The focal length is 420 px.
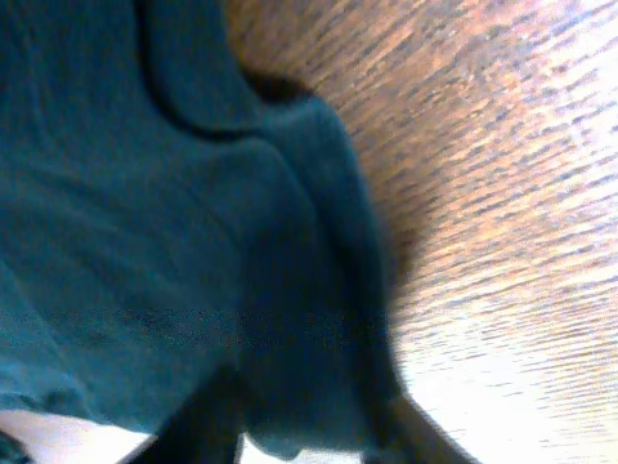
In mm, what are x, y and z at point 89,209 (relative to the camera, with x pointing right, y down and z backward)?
(-46, -5, -86)

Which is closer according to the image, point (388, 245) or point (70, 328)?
point (388, 245)

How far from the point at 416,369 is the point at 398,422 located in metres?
0.030

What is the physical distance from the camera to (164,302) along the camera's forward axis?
99 mm

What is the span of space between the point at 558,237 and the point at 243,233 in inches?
2.05

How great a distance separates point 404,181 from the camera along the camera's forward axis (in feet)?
0.213

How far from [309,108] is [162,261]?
1.96 inches

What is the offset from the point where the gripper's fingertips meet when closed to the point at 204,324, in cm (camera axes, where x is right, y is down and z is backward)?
(-2.3, -1.3, -0.5)

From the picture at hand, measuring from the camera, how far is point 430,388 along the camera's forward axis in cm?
9.7

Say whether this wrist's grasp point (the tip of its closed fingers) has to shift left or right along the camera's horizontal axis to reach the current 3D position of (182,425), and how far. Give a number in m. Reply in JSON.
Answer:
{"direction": "left", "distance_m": 0.017}

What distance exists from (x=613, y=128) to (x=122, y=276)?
0.097 meters

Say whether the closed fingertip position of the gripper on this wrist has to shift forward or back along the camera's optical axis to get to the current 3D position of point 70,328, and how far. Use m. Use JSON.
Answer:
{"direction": "forward", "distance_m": 0.028}

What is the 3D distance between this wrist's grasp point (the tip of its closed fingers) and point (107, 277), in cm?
5.3

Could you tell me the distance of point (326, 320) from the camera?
0.086 m

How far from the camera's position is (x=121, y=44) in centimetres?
6.2

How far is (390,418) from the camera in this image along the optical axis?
67 millimetres

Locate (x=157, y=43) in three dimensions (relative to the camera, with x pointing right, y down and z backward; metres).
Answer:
(-0.022, -0.028, -0.061)

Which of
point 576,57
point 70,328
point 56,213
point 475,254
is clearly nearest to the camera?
point 576,57

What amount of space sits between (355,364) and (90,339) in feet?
0.266

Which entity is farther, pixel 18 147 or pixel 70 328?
pixel 70 328

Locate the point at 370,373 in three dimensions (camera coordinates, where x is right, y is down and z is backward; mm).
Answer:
(13, 31, -91)

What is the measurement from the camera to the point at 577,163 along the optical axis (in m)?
0.055

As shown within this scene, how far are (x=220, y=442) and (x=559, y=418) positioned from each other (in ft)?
0.232

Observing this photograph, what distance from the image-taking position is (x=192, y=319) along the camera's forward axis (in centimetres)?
10.0

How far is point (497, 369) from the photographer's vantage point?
0.086 meters

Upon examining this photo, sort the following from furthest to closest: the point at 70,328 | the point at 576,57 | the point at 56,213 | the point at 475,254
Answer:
the point at 70,328 → the point at 56,213 → the point at 475,254 → the point at 576,57

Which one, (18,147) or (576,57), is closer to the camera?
(576,57)
